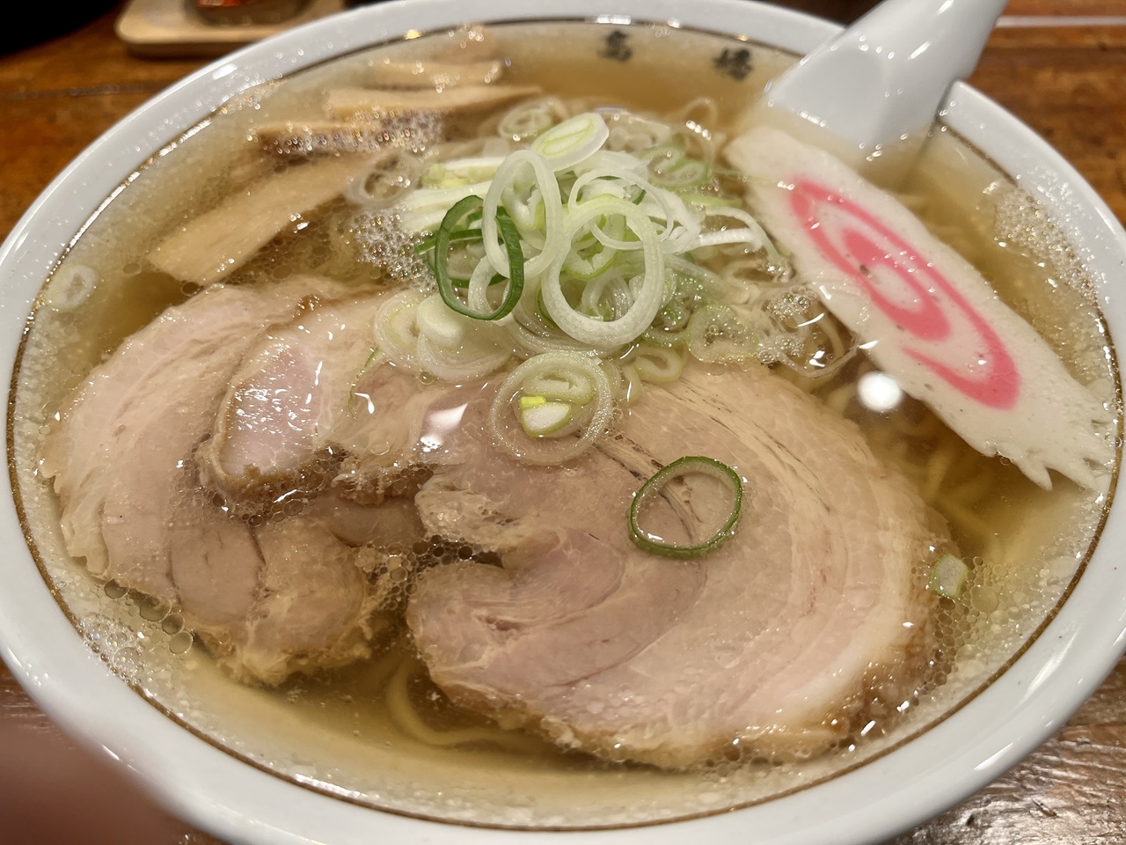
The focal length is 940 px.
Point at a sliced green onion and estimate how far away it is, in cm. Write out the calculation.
Position in the image: (509, 250)
Opposite edges: (461, 200), (493, 319)
Size in the image = sqrt((493 - 461)^2 + (319 - 200)^2) = 123 px
Real size ≈ 2.2 cm
Depth = focal length * real size / size in the image = 940 * 2.2 / 123 = 16.8 cm
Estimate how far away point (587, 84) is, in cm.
23.4
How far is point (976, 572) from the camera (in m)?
0.155
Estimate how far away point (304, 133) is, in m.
0.212
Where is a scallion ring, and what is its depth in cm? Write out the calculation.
Position in the image: (660, 485)
Opposite edges: (636, 546), (734, 471)
Size in the image = sqrt((734 - 636)^2 + (546 - 471)^2) = 123 px
Real size ≈ 2.0 cm
Depth = focal length * real size / size in the image = 940 * 2.0 / 123 = 15.3 cm
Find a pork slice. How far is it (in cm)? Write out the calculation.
Position in the image: (669, 616)
Opposite edges: (408, 612), (944, 540)
Size in the image = sqrt((944 - 408)^2 + (612 - 540)^2) = 541 px
Real size ≈ 8.6 cm
Depth = focal length * real size / size in the image = 940 * 8.6 / 541 = 14.9 cm
